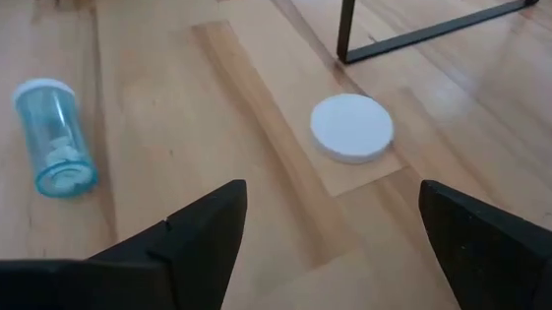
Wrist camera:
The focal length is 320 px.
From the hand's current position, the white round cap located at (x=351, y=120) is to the right.
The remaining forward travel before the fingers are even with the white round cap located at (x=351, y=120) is 2.9in.
